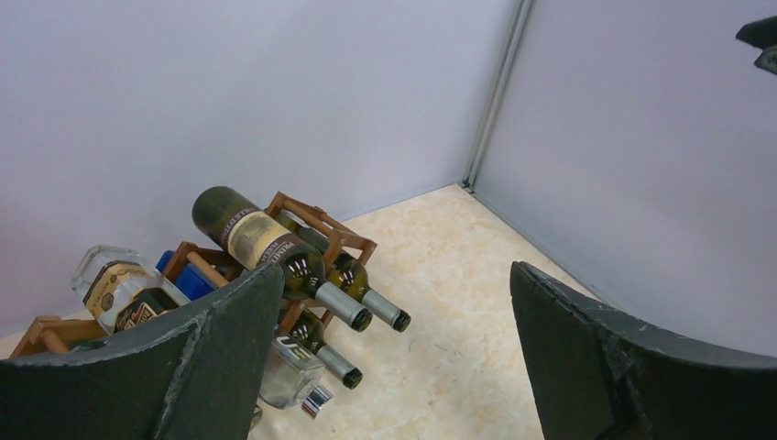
To get my fingers lined up with the black cap at x=400, y=323, which way and how far do I move sideways? No need to be exact.

right: 8 millimeters

Still short of the black cap at x=400, y=323 after the jaws advance 200 millimeters straight ahead?
Options: Yes | No

No

